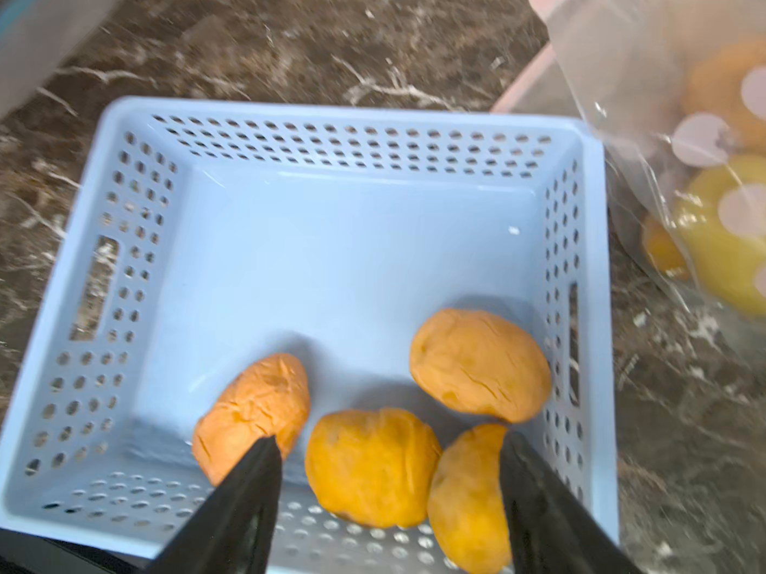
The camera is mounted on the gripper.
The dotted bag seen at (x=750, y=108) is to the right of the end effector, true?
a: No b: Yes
b
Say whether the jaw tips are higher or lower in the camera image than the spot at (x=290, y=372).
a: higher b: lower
b
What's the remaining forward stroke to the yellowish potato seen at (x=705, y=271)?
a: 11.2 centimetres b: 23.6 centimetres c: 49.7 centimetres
a
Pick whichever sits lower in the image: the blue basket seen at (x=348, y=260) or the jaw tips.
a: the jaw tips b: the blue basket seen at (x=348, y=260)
a
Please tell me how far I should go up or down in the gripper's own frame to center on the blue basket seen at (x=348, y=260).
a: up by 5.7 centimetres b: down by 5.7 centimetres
b
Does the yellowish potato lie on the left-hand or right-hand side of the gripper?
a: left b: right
b
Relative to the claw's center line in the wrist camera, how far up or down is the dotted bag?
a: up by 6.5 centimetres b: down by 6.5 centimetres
a
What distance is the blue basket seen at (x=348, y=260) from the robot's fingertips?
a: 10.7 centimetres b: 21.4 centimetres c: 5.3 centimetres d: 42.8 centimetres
b
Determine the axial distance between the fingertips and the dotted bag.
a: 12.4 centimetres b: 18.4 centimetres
a
